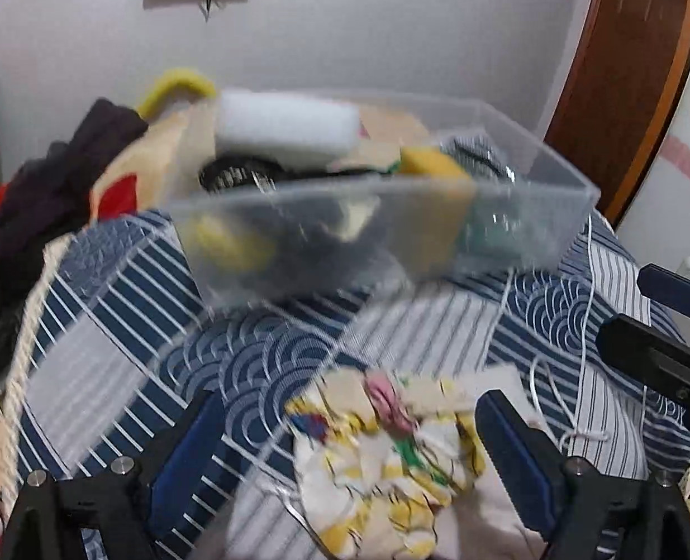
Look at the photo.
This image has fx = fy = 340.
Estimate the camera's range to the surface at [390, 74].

140.9 cm

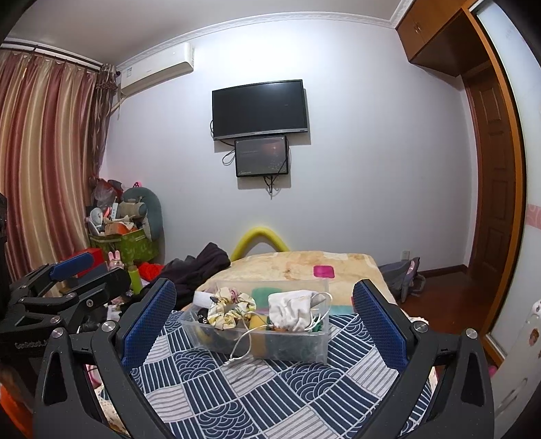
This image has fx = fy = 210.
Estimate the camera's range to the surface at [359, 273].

79.1 cm

